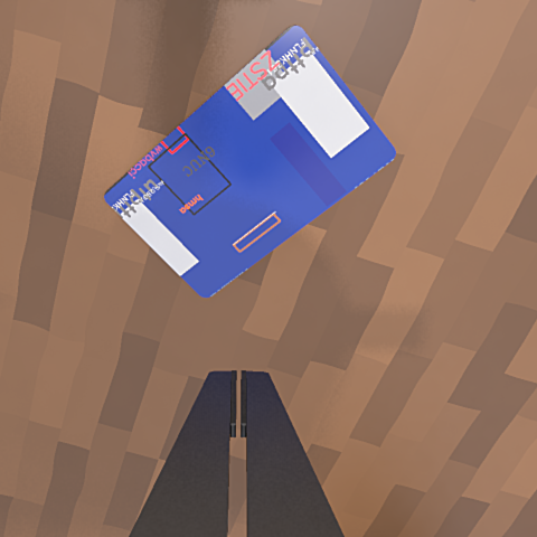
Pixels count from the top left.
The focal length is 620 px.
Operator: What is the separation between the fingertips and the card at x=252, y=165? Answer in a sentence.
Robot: Right now, the card at x=252, y=165 is 0.080 metres from the gripper tips.
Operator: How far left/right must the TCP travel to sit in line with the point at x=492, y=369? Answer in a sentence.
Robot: Laterally, the point at x=492, y=369 lies away from the gripper tips by 0.098 metres to the right.
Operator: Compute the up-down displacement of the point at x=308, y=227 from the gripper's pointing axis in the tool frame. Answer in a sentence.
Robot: For the arm to point straight at the point at x=308, y=227, its up/down shift in the gripper's own frame is 0.008 metres up.
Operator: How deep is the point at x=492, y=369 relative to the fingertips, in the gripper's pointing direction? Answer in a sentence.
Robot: Moving straight along its axis, the tool tip reaches the level of the point at x=492, y=369 after 0.071 metres.
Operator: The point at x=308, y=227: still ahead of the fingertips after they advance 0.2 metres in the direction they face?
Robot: No
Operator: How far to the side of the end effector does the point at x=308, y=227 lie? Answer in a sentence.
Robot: Centering the tool tip on the point at x=308, y=227 calls for a sideways translation of 0.024 metres to the right.
